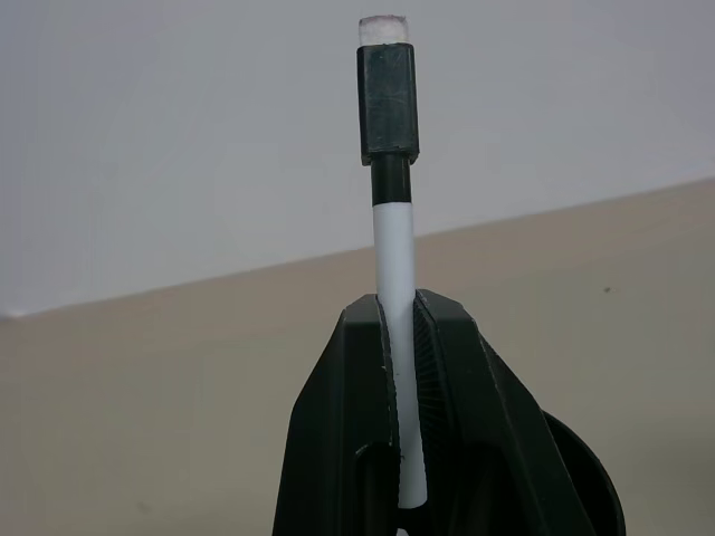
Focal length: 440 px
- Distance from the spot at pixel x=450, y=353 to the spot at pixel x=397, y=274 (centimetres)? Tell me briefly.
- It's about 2.7 cm.
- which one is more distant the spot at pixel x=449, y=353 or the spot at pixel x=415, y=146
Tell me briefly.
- The spot at pixel x=415, y=146, it's more distant.
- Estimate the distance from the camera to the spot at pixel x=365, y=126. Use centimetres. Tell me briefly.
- Close to 9.5 cm.
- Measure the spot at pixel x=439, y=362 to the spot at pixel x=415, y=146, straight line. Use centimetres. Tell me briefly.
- About 4.8 cm apart.
